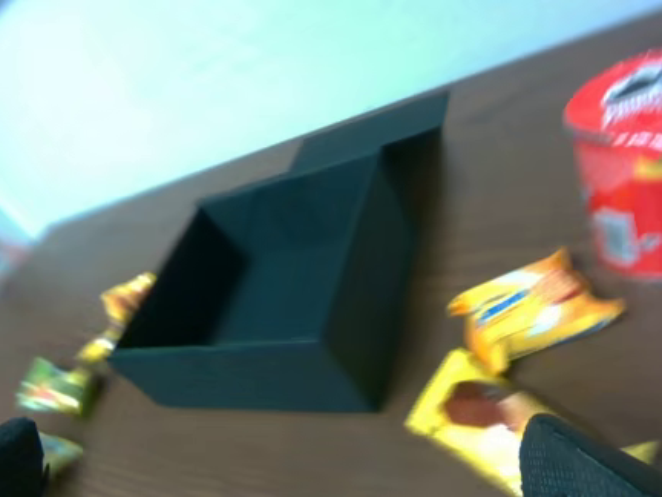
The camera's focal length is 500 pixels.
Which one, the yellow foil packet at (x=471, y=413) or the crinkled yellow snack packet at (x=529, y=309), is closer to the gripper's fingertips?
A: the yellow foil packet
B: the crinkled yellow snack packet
A
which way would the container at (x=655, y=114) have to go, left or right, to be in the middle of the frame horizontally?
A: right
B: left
B
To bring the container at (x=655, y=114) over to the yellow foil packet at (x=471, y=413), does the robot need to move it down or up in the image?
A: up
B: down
B
